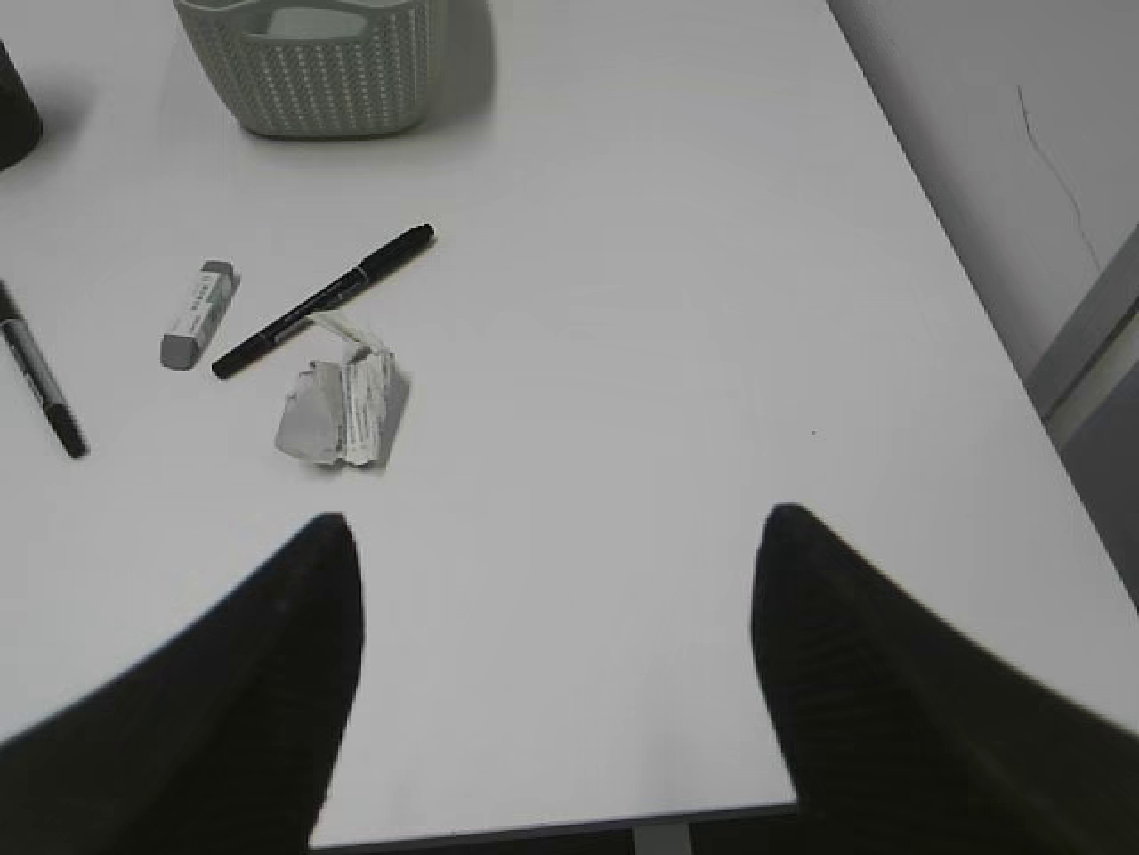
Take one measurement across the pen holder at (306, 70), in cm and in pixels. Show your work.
Physical size ≈ 13.0 cm
Edge pixels: (205, 69), (440, 69)
Size in pixels = 440 - 205 = 235 px
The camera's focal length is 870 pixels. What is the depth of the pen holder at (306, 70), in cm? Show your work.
Distance from the camera = focal length × physical size / size in pixels = 870 × 13.0 / 235 = 48.1 cm
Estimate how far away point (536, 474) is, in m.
0.390
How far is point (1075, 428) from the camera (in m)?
0.425
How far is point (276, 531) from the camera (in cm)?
37.1
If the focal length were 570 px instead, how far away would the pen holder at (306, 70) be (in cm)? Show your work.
Distance from the camera = focal length × physical size / size in pixels = 570 × 13.0 / 235 = 31.5 cm
